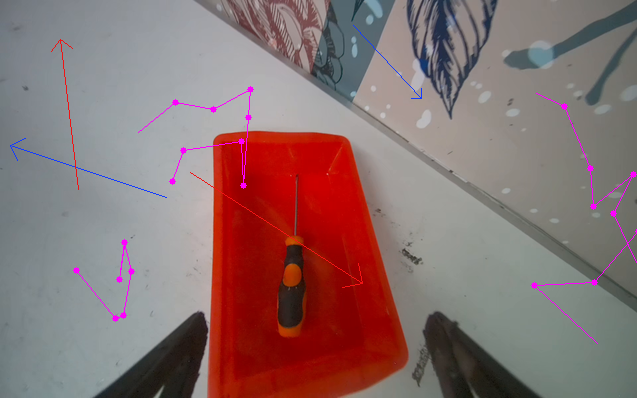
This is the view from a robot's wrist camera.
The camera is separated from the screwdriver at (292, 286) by 19 centimetres.
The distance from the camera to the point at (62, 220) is 20 centimetres.
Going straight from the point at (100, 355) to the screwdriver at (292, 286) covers 15 centimetres.
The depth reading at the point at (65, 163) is 22 centimetres.
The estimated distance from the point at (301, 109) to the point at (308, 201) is 14 centimetres.
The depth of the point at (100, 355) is 17 centimetres.
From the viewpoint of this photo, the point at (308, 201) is 26 centimetres away.
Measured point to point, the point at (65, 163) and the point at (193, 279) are 17 centimetres apart.
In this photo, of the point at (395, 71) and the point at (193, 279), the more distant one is the point at (395, 71).
